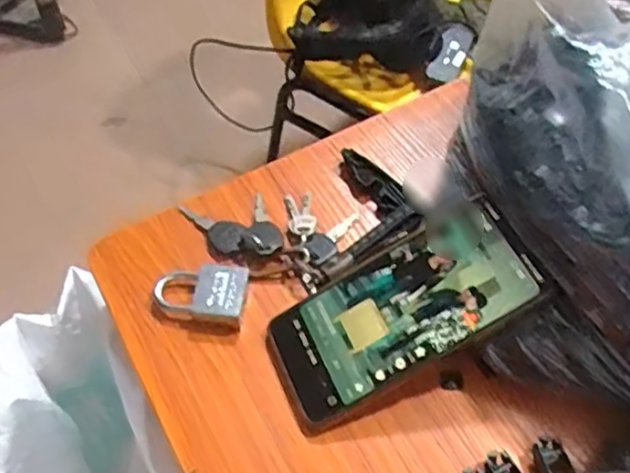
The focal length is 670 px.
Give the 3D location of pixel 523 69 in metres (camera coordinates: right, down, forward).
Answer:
(0.126, -0.101, 0.403)

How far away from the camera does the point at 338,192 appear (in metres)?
0.51

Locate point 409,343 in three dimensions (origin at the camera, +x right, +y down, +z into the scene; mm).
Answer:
(56, 63, 393)

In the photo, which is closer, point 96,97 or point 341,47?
point 341,47

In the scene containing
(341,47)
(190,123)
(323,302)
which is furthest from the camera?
(190,123)

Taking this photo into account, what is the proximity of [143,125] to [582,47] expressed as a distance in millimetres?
1137

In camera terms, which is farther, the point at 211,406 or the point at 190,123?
the point at 190,123

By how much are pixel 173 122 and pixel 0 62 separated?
523 mm

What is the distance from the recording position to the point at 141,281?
1.502 ft

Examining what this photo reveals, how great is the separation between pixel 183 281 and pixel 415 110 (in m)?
0.23

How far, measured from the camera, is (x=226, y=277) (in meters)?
0.44

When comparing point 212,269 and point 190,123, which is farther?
point 190,123

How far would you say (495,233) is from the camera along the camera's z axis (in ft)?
1.32

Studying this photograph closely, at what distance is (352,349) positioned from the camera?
405mm

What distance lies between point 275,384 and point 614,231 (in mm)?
214

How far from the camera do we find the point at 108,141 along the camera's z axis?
138.4 cm

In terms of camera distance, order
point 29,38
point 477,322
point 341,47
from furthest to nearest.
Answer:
point 29,38 > point 341,47 > point 477,322

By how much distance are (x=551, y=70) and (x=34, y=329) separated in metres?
0.40

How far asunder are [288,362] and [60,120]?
1.23 meters

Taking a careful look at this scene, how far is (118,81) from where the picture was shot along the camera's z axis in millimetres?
1476

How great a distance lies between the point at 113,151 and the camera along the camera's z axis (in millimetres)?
1398

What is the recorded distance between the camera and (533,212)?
0.38m

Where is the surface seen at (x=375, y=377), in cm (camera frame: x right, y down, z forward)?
(3.6, 8.3, 39.3)
